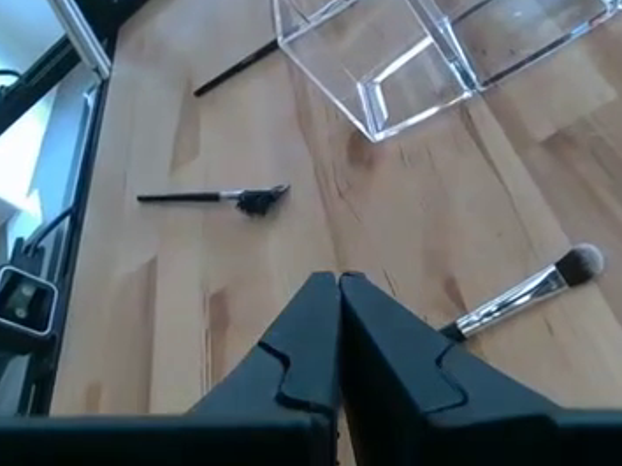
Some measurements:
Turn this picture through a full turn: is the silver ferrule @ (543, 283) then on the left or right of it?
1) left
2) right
2
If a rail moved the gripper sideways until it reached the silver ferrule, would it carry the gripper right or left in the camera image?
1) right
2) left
1
